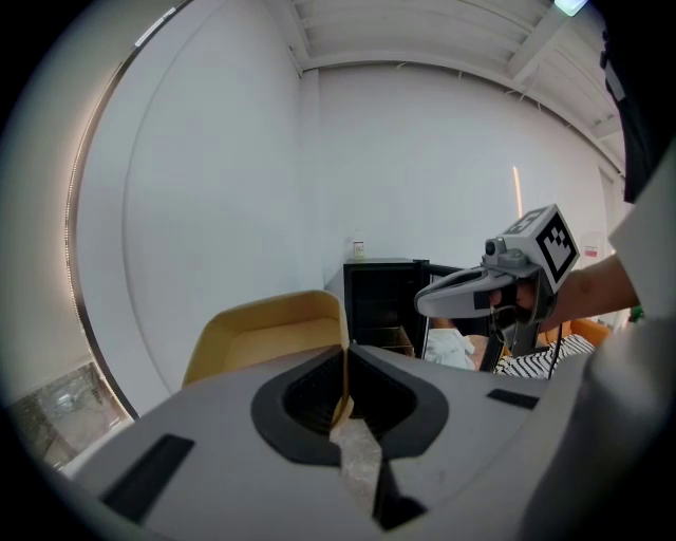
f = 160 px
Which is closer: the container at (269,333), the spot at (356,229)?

That's the container at (269,333).

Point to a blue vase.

I don't see the blue vase anywhere in the frame.

